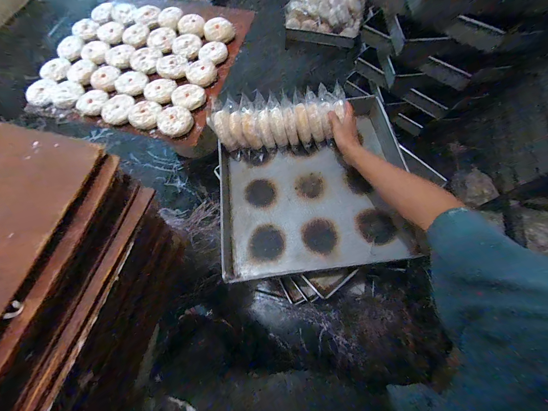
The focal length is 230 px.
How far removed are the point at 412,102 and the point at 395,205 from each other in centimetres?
63.6

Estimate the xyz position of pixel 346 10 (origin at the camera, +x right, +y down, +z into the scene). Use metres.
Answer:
(0.365, -0.982, 1.161)

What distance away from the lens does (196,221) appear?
92.5 centimetres

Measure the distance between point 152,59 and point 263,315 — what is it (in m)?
0.90

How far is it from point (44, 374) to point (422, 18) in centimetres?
103.4

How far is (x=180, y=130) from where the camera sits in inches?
23.67

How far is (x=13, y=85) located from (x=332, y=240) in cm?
207.3

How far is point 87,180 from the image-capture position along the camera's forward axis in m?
0.23

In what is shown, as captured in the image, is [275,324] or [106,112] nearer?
[106,112]

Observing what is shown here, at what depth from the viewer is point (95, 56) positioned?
0.72 metres

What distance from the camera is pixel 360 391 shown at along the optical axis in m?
0.69

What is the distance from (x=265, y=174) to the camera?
1.898 ft

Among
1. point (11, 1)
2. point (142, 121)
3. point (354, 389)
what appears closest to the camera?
point (142, 121)

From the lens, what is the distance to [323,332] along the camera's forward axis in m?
0.77

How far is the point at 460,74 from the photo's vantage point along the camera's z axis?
2.136 feet

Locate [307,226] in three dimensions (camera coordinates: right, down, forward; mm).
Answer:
(76, 47, 523)

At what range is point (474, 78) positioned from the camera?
0.61 meters

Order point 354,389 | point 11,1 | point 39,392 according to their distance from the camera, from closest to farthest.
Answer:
point 39,392
point 354,389
point 11,1

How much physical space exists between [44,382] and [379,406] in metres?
0.81

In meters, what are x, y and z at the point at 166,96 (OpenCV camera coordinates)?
(-0.307, -0.311, 0.659)

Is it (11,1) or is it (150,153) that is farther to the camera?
(11,1)

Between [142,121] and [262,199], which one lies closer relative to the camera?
[262,199]

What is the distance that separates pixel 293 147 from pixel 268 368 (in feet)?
2.23
